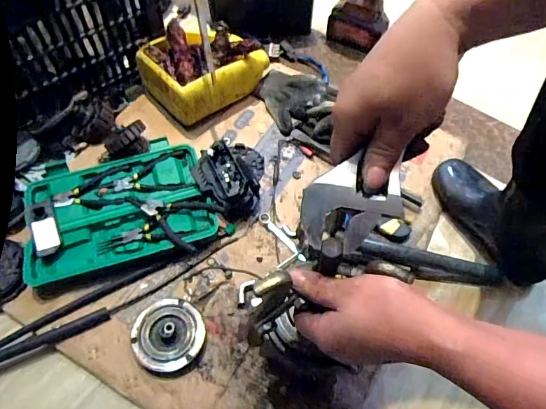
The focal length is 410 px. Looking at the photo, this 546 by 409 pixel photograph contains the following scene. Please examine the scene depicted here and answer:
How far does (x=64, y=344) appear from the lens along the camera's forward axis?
0.60 meters

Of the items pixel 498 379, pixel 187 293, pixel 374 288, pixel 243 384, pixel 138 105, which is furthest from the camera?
pixel 138 105

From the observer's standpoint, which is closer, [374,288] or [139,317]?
[374,288]

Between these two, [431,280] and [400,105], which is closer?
[400,105]

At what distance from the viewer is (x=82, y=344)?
23.58 inches

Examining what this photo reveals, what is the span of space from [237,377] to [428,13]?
513 millimetres

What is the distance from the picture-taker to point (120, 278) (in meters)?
0.65

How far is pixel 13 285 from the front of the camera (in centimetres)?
64.1

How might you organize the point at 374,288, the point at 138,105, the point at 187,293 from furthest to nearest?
1. the point at 138,105
2. the point at 187,293
3. the point at 374,288

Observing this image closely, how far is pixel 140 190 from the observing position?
28.53 inches

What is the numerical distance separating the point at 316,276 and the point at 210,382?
333 mm

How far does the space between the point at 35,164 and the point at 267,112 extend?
458mm

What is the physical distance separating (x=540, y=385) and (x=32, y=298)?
2.176ft

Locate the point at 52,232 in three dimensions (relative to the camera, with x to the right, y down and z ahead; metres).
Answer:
(-0.357, 0.046, 0.659)

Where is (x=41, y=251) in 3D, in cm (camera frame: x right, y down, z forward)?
(-36.4, 7.3, 64.1)

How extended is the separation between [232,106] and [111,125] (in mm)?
242

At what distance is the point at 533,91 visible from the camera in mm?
807

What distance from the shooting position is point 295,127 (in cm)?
79.9

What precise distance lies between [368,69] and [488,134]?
68.4 cm

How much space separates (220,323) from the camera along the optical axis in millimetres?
615

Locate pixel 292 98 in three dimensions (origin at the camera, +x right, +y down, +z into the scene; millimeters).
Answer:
(41, -218, 836)

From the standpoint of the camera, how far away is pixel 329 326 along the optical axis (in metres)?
0.31

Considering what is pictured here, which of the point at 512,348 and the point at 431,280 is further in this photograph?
the point at 431,280
